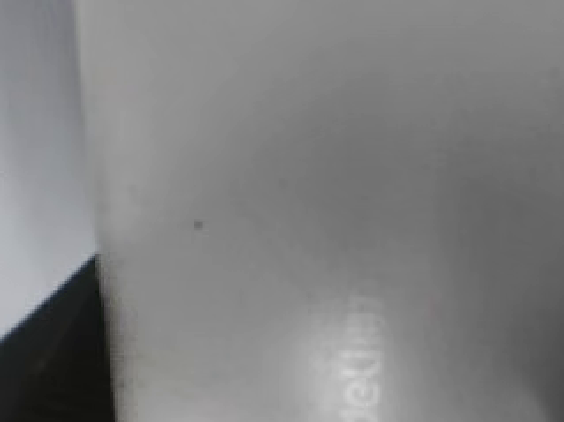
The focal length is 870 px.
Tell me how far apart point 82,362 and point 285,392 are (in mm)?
26

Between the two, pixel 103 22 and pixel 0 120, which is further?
pixel 0 120

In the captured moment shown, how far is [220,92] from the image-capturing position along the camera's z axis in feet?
0.31

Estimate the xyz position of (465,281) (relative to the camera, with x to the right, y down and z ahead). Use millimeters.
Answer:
(22, 8, 102)

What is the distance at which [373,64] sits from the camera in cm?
9.2

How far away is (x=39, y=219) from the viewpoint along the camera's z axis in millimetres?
149

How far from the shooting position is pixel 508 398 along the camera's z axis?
108mm

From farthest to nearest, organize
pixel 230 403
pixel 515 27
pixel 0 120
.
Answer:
1. pixel 0 120
2. pixel 230 403
3. pixel 515 27

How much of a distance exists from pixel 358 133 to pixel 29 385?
0.135ft

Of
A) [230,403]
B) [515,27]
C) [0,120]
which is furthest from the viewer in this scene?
[0,120]

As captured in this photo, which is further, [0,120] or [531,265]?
[0,120]

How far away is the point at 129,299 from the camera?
0.10 meters

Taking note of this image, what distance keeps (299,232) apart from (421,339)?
0.81 inches

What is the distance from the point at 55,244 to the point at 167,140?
61 mm

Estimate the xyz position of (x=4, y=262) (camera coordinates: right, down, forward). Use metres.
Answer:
(-0.046, 0.008, 0.153)

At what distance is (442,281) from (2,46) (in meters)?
0.08

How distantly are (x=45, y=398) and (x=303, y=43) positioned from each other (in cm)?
4.3

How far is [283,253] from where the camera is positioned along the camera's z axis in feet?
0.33

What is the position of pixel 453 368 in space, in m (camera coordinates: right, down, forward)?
(0.021, 0.019, 0.107)

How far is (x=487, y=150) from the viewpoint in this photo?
0.10 m

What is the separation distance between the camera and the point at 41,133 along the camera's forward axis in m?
0.14

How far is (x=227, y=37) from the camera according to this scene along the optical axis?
0.09 meters
